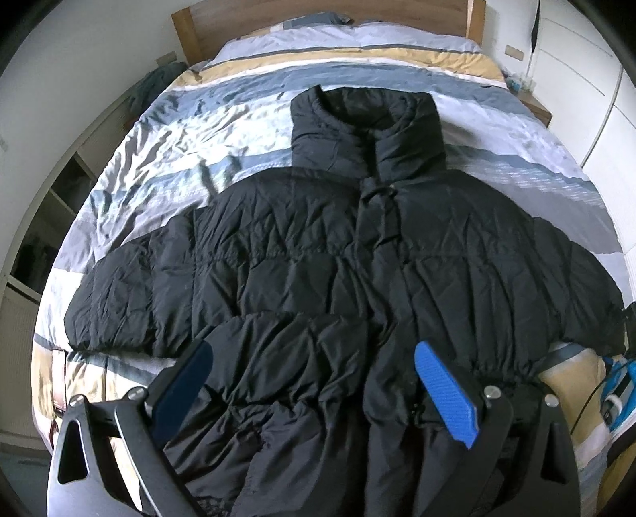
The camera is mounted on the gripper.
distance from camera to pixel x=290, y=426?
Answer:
Around 7.3 in.
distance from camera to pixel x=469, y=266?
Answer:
Around 10.7 in.
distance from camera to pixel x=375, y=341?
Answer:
Around 9.2 in.
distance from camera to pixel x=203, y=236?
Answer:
Around 12.9 in.
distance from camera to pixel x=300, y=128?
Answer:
Around 15.7 in.
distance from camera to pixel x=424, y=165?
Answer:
Around 13.8 in.
